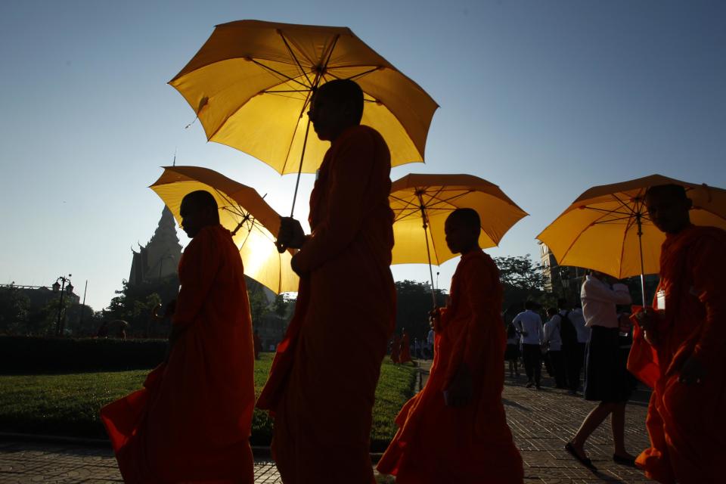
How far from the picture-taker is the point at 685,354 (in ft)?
9.89

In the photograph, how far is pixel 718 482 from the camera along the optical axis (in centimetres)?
272

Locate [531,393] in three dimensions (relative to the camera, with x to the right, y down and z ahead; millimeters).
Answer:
(4034, 3635, 12359)

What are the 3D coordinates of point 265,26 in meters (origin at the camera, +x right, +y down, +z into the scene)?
(-0.69, -1.52, 3.64)

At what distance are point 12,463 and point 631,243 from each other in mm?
7100

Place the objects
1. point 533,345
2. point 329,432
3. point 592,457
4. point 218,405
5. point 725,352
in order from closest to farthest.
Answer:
1. point 329,432
2. point 725,352
3. point 218,405
4. point 592,457
5. point 533,345

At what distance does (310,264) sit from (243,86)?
2.79m

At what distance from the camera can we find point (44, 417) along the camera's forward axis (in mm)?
6555

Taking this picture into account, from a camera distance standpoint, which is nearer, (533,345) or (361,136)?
(361,136)

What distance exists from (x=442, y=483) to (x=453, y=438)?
293 millimetres

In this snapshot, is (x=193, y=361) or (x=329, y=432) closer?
(x=329, y=432)

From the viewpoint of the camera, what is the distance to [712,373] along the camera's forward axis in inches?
114

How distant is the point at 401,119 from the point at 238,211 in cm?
291

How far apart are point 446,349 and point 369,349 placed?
1836 millimetres

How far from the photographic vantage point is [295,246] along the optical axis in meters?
2.39

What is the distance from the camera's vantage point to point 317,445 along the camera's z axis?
6.75 ft

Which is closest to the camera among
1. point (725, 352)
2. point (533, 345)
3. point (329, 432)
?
point (329, 432)

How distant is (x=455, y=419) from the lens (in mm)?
3492

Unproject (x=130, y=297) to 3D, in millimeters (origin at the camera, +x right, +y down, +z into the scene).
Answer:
(-28332, 6772, 62812)

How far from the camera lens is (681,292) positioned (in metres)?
3.21

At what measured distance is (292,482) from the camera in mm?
2105

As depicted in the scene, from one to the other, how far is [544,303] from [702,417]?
144 ft
